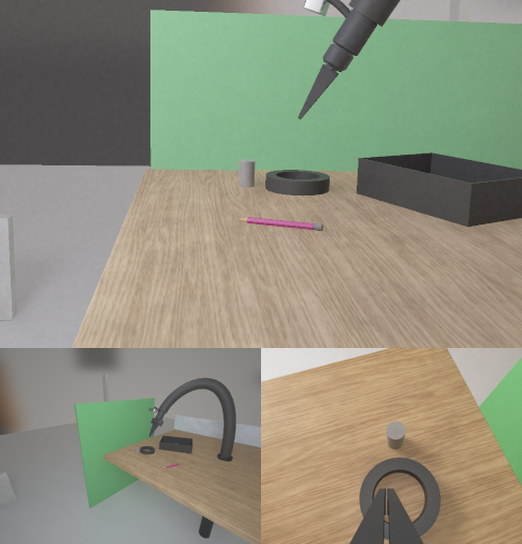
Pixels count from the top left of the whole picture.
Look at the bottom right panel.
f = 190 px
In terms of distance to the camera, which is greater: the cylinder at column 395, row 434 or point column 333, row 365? point column 333, row 365
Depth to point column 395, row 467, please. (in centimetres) 27.7 centimetres
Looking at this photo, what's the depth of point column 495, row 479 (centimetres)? 29.6 centimetres
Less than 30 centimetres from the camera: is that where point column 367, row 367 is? no
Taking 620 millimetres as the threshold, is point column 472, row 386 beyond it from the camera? yes
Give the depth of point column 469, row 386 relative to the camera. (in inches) 48.1 inches
